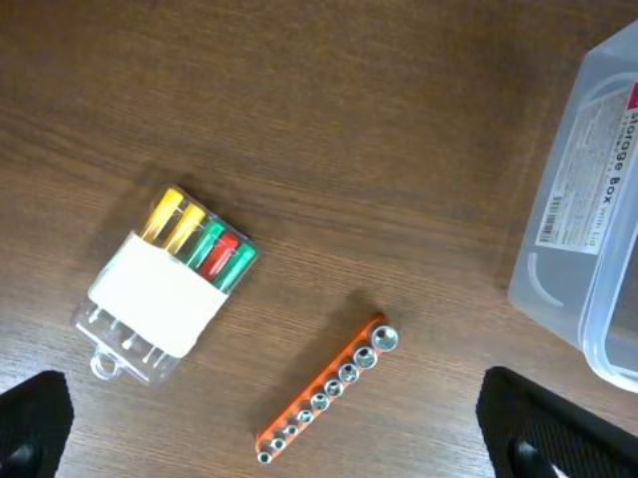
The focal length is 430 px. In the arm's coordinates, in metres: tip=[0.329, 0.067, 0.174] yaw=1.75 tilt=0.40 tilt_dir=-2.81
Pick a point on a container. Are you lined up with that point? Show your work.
Container: pixel (621, 211)
Where the gripper would land: (295, 276)
Offset right in the picture ~ 0.132 m
Offset up in the picture ~ 0.041 m
Picture right, in the arm's axes = (cos(yaw), sin(yaw)) = (cos(1.75), sin(1.75)) = (-0.178, 0.984)
Picture up, in the arm's axes = (-sin(yaw), cos(yaw)) = (-0.984, -0.178)
Move = offset right * picture right + offset up * picture up = 0.132 * (-0.178, 0.984) + 0.041 * (-0.984, -0.178) = (-0.064, 0.123) m
Goal = tip + move = (0.329, 0.067) + (-0.064, 0.123) = (0.265, 0.190) m
Length of the move = sqrt((-0.064)**2 + 0.123**2) = 0.139 m
Lined up (within 0.02 m)? 0.139 >= 0.02, so no
